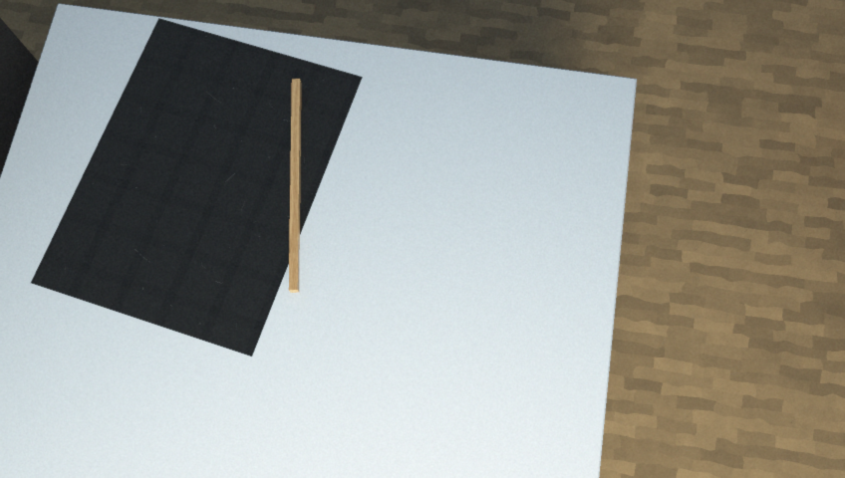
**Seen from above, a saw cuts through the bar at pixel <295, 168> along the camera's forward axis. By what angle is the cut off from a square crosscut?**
88°.

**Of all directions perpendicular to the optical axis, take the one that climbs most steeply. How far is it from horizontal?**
18°.

